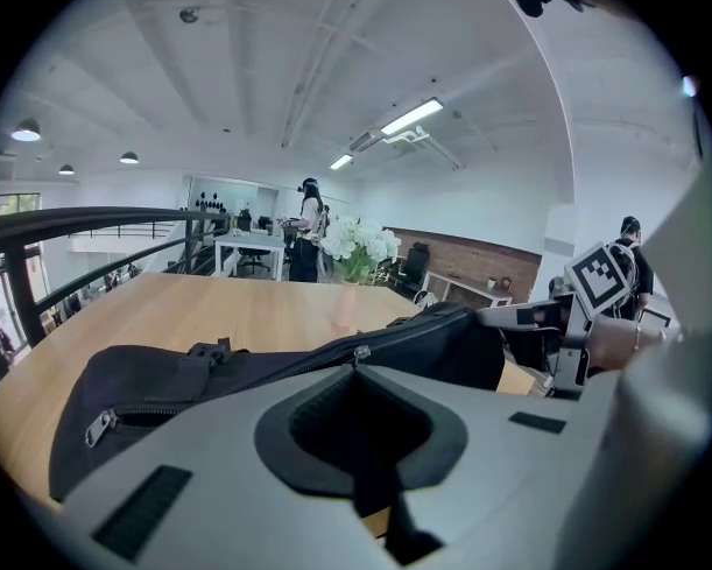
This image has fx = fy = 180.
The camera is separated from the surface at (344,150) by 4.16 m.
Between the surface at (357,317) and the surface at (378,375), the one more in the foreground is the surface at (378,375).
Measured point to point, the surface at (201,215) and the surface at (357,317) are 1.83 m apart.
From the viewpoint of this photo, the surface at (332,167) is 4.30 m away.
The surface at (332,167) and the surface at (361,142) are 1.80 m apart.
